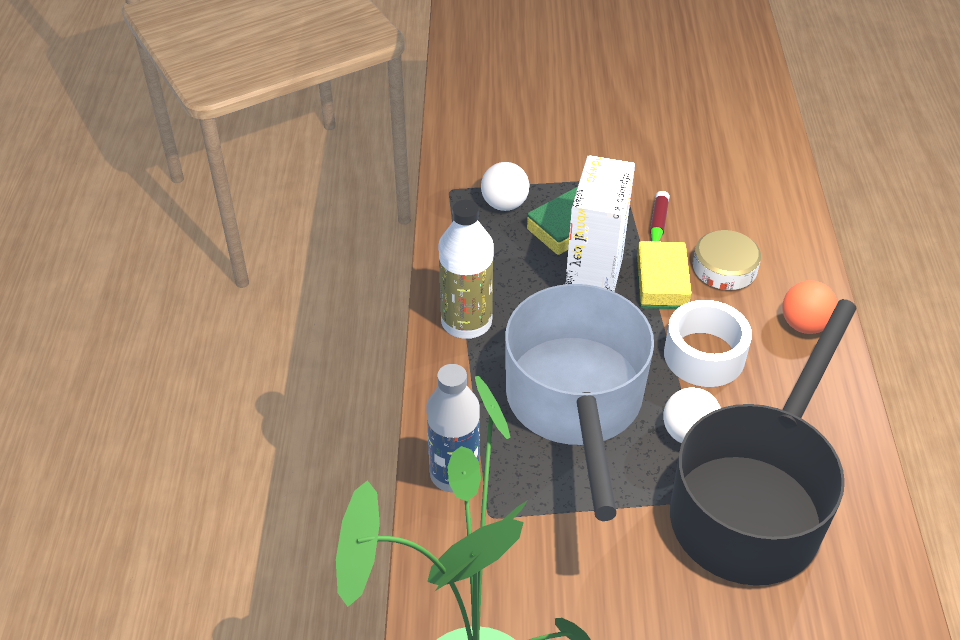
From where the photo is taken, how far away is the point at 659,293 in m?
1.451

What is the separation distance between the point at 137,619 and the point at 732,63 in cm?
131.6

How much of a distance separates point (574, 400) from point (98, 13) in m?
2.297

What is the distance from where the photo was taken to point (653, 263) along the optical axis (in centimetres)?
148.4

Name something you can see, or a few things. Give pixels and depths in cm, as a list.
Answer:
- can (726, 260): 148.3 cm
- box (599, 222): 136.5 cm

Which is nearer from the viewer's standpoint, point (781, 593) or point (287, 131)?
point (781, 593)

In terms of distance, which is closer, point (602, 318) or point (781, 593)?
point (781, 593)

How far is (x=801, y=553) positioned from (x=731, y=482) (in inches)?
5.39

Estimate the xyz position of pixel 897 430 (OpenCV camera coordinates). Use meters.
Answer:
(0.775, 0.205, 2.129)

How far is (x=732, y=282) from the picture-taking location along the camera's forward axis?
148.0 cm

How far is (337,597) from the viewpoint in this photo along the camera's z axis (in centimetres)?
189.4

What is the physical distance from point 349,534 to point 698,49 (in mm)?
1287

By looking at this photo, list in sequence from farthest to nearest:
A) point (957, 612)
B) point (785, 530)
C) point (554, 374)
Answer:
point (957, 612), point (554, 374), point (785, 530)

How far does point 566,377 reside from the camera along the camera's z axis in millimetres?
1390

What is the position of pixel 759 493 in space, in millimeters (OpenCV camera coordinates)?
(311, 193, 1278)

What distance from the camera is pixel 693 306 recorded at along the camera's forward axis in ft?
4.626

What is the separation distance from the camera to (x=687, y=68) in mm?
1826

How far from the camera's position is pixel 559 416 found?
1.291 meters
